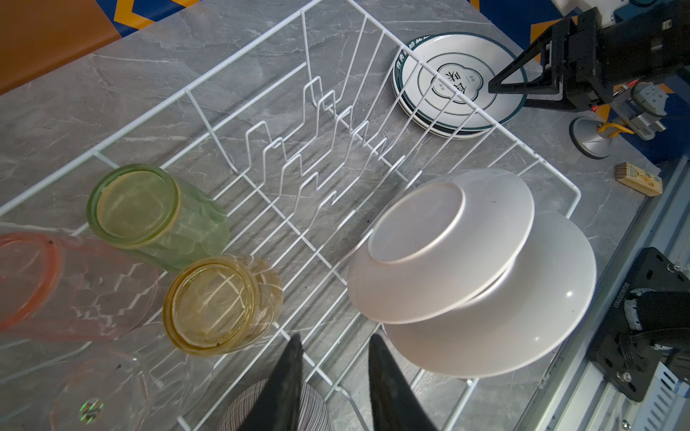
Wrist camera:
Q: Determine which of the green tumbler at pixel (149, 213) and the pink tumbler at pixel (77, 291) is farther from the gripper's fingertips and name it.
A: the pink tumbler
Q: I need the image direction: is the green tumbler at pixel (149, 213) up or down from the white plate at pixel (497, 334) in this shot?
A: up
Q: Which is it in the photo: is the white plate at pixel (497, 334) to the left or to the right of the rack at pixel (314, 171)?
A: right
Q: When the rack at pixel (314, 171) is moved to the white plate at pixel (497, 334), is the motion up or down in the image?
A: down
